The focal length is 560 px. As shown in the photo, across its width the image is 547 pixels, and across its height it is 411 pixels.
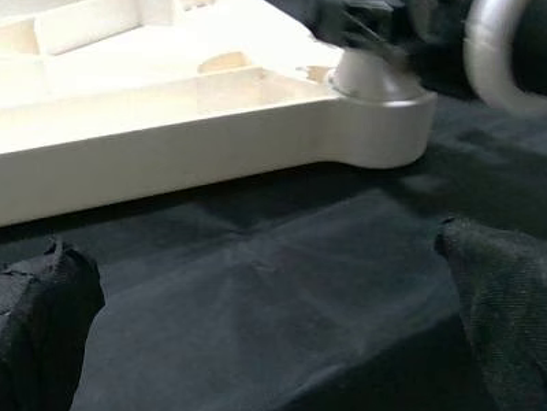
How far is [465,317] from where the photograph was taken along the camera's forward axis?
100 millimetres

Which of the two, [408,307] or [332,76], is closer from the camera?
[408,307]

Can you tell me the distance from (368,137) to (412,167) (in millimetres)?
27

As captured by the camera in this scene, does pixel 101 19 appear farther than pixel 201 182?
Yes

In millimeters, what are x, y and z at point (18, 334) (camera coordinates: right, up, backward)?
(-33, -17, -71)

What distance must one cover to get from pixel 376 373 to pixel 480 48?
0.122 meters

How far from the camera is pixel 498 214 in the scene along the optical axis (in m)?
0.238

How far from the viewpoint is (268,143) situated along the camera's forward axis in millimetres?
260

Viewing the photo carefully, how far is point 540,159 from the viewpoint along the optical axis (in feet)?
0.906

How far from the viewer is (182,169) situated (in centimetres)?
24.9

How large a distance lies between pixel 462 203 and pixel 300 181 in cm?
7.1

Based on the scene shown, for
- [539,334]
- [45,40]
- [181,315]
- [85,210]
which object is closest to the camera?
[539,334]

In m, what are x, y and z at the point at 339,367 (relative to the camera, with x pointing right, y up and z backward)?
(0.020, -0.049, -0.173)

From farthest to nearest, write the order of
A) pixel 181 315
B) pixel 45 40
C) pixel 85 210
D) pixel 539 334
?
pixel 45 40 > pixel 85 210 > pixel 181 315 > pixel 539 334

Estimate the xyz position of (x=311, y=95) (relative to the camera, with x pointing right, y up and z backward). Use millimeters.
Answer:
(18, 53, -275)

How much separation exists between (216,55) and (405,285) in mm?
175

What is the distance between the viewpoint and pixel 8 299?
76 millimetres

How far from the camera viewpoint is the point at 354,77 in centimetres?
25.9

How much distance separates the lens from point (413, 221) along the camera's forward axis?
235mm

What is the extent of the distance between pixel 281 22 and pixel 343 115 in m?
0.128

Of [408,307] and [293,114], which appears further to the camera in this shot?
[293,114]

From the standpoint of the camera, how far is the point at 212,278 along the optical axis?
0.679 feet

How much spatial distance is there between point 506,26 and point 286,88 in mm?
111
